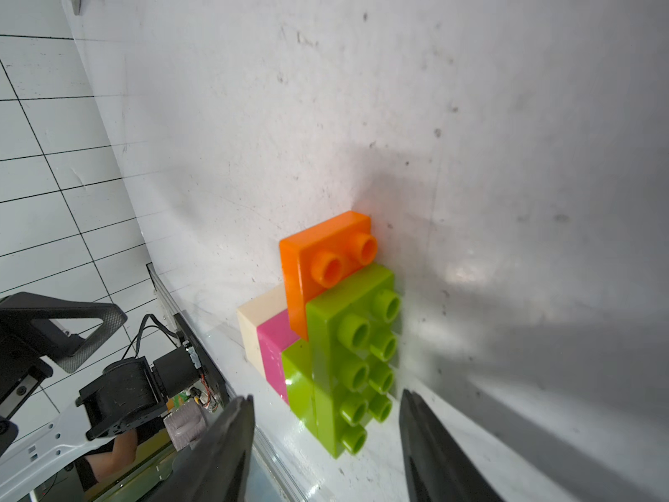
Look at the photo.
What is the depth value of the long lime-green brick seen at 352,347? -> ~84 millimeters
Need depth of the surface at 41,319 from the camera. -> ~199 millimeters
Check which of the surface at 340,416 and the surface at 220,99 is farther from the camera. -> The surface at 220,99
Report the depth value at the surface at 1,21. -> ~423 millimeters
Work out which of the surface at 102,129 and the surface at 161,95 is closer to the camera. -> The surface at 161,95
